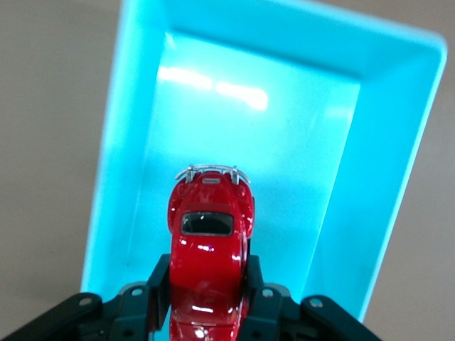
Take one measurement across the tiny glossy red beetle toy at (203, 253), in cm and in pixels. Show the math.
Physical size ~ 3.9 cm
Edge pixels: (170, 253), (249, 253)
Size in the image = 249 - 170 = 79 px
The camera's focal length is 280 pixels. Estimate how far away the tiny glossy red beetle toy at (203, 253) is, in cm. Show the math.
Distance = focal length * physical size / size in the image = 280 * 3.9 / 79 = 13.8 cm
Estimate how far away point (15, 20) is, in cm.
27.2
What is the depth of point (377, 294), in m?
0.350
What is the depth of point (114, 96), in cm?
19.3
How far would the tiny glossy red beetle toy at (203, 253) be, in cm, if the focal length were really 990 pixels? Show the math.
Distance = focal length * physical size / size in the image = 990 * 3.9 / 79 = 48.9 cm
